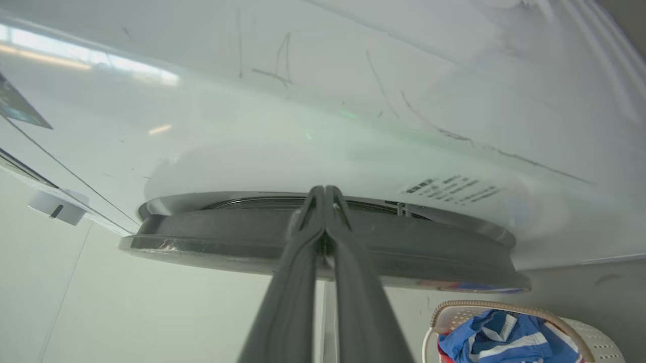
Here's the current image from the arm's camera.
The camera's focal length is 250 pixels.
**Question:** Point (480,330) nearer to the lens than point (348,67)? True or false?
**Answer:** false

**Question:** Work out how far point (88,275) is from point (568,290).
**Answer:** 137.8 centimetres

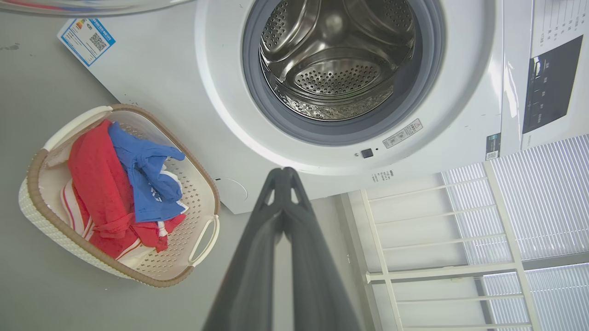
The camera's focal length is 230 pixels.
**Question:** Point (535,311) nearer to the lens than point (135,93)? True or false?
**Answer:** false

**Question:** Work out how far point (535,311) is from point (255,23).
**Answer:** 225.7 centimetres

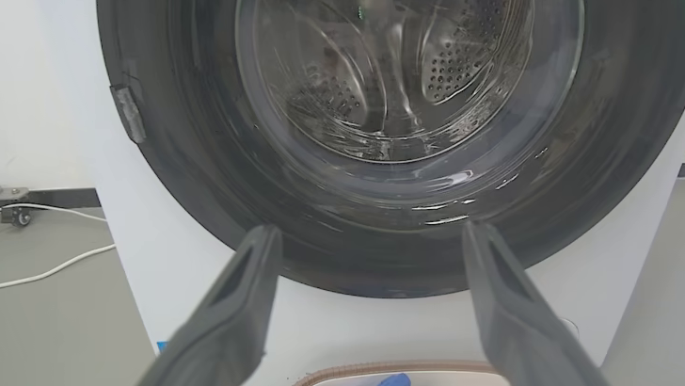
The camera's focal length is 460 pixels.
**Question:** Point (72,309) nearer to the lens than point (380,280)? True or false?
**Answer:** false

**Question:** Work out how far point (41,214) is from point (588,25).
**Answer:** 120.9 centimetres

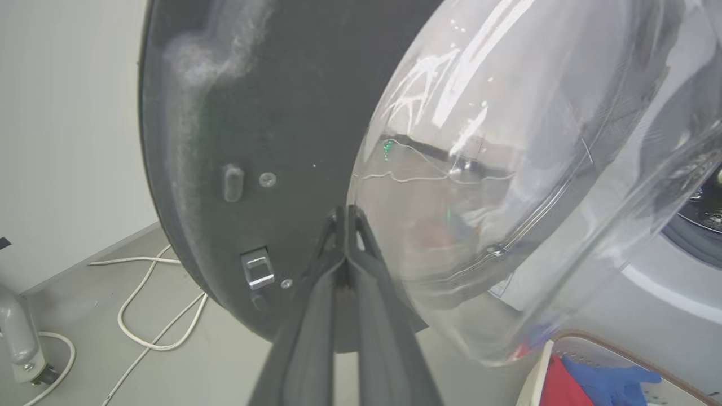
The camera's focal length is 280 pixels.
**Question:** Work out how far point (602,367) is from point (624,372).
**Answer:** 3.1 centimetres

